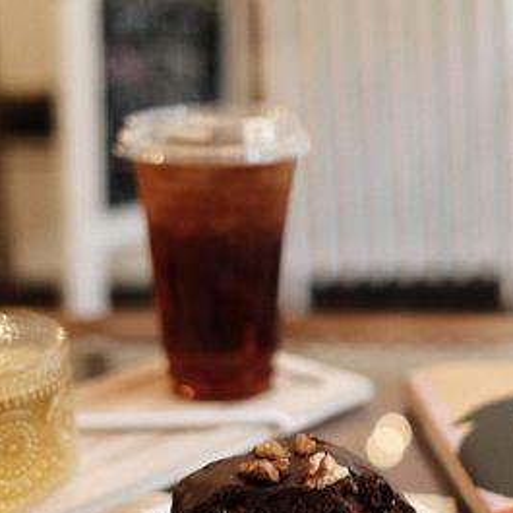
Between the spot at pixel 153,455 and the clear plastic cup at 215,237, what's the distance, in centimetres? 11.3 centimetres
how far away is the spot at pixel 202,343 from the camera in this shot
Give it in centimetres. 88.0 centimetres
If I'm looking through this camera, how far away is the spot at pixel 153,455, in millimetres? 823 millimetres
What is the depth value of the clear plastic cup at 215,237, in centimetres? 85.8 centimetres
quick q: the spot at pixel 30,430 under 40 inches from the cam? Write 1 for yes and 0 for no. 1
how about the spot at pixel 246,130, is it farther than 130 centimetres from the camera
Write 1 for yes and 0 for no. 0
